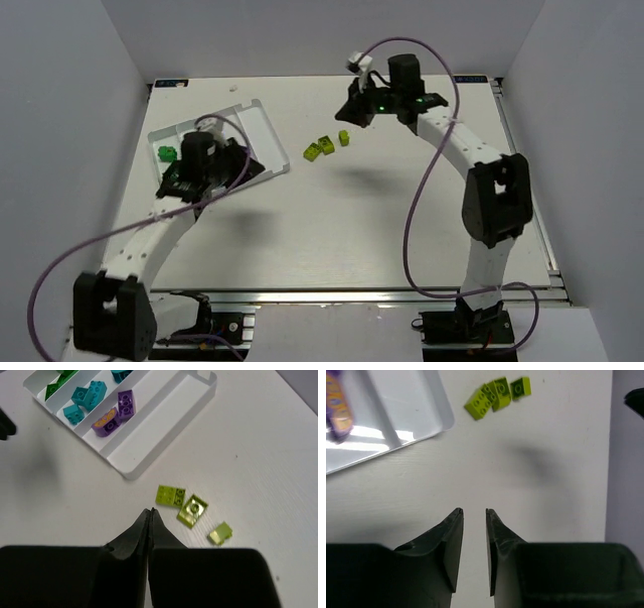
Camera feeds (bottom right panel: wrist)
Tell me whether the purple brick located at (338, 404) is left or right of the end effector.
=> left
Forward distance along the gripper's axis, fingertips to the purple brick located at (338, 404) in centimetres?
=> 9.9
